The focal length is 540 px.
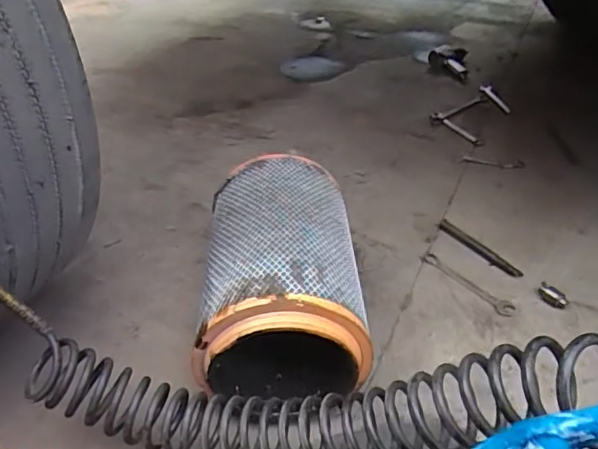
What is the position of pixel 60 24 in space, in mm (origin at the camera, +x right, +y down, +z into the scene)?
(-301, -253, 678)

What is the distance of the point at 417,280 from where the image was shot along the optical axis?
114.7 cm

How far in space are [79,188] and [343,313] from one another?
0.44 meters

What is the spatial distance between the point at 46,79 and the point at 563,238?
1117 mm

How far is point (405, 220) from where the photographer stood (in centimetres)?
135.8

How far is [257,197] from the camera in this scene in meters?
0.97

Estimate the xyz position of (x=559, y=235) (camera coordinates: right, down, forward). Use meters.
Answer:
(0.610, 0.026, 1.255)

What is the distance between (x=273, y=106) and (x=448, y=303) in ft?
3.30

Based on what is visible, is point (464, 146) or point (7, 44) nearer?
point (7, 44)

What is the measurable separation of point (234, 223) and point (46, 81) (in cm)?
38.6

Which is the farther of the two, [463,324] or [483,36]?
[483,36]

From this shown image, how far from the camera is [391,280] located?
117.2 cm

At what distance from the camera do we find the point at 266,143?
1.75m

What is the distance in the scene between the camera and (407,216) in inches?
54.13

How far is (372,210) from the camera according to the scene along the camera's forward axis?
4.698ft

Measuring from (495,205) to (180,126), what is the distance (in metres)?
1.07

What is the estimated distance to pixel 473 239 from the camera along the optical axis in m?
1.26

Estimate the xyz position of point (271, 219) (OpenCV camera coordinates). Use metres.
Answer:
(-0.047, -0.009, 0.906)

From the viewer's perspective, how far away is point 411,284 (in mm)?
1148

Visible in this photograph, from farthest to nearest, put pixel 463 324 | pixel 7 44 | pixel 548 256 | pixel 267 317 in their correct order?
pixel 548 256
pixel 463 324
pixel 267 317
pixel 7 44

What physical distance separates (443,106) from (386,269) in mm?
838

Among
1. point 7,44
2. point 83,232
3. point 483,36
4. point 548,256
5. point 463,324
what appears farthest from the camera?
point 483,36
